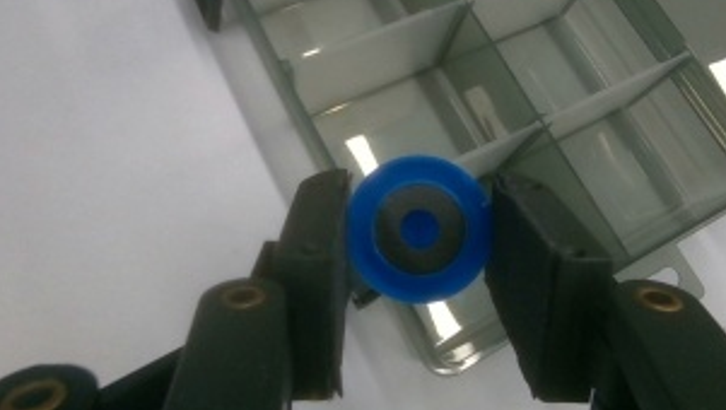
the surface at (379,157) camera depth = 0.193 m.
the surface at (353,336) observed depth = 0.175 m.
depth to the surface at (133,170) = 0.182 m.
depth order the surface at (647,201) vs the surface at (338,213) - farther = The surface at (647,201).
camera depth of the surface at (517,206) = 0.080 m.
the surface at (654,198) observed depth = 0.202 m.
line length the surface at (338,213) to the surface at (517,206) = 0.027 m.
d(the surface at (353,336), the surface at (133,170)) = 0.094 m.
